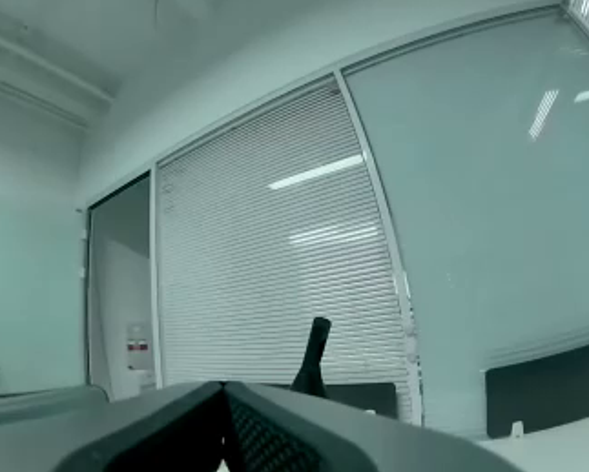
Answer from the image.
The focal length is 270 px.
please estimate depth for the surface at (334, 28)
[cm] 131.2 cm
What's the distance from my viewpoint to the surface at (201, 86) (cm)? 160.3 cm
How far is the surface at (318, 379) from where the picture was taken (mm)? 663 mm
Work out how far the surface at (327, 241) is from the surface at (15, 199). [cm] 230.8 cm
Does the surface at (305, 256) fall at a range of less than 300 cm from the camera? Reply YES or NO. YES
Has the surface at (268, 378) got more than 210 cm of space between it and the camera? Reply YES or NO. NO
